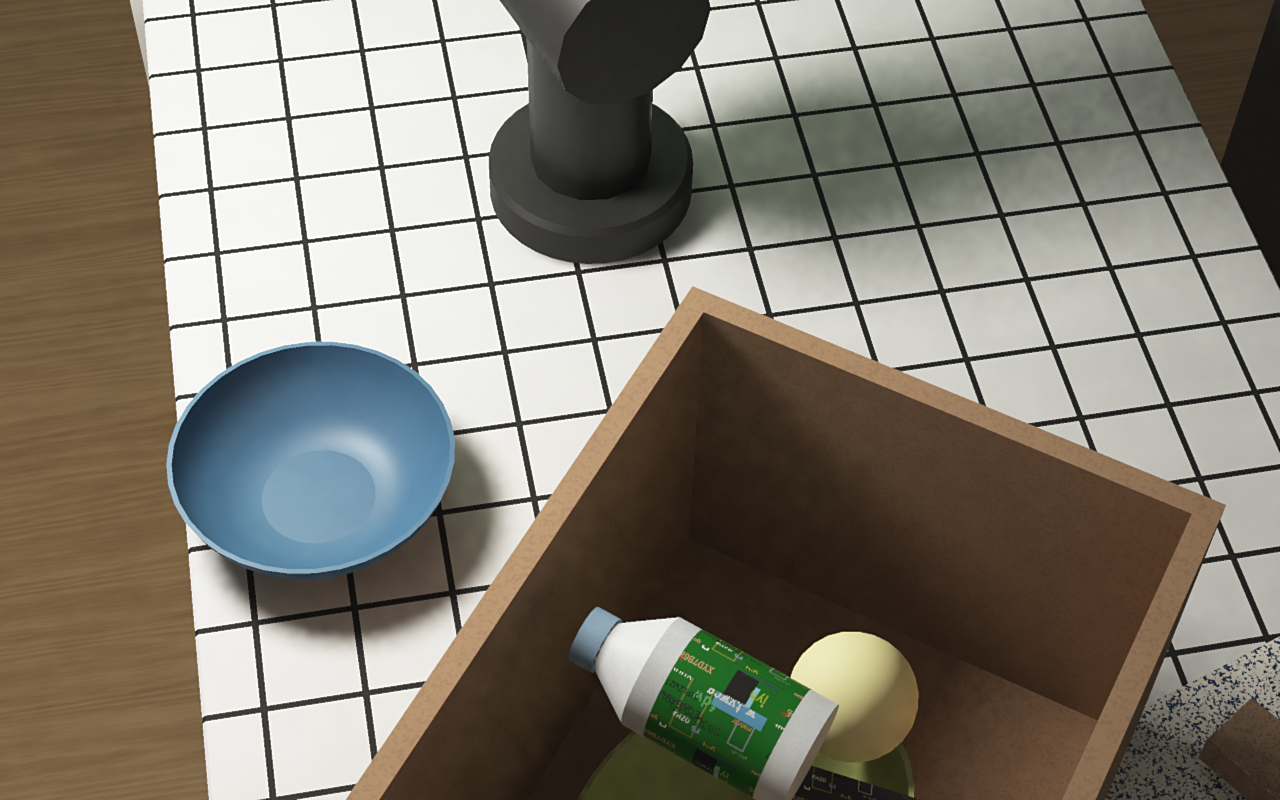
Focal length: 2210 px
(1) How much further from the lens than the spot at pixel [1054, 559] is the bowl located at [311, 459] (metres)?
Solution: 0.20 meters
(2) Are the camera and the spot at pixel [106, 63] more than 5.7 meters apart?
Solution: no
(3) Is the ball located at [861, 693] out past 3 meters from the camera?
Solution: no
(4) Which of these two is further from the camera: the spot at pixel [29, 776], the bottle located at [707, 701]?
Solution: the spot at pixel [29, 776]
(5) Estimate the camera's range to the spot at pixel [134, 325]. (in metres)
Solution: 2.55 meters
(6) How far does the camera sit from the spot at pixel [964, 770] (metres)?
Solution: 1.26 meters
(7) Estimate the distance from the camera to the spot at pixel [1124, 457]. (in metres)
Solution: 1.40 meters
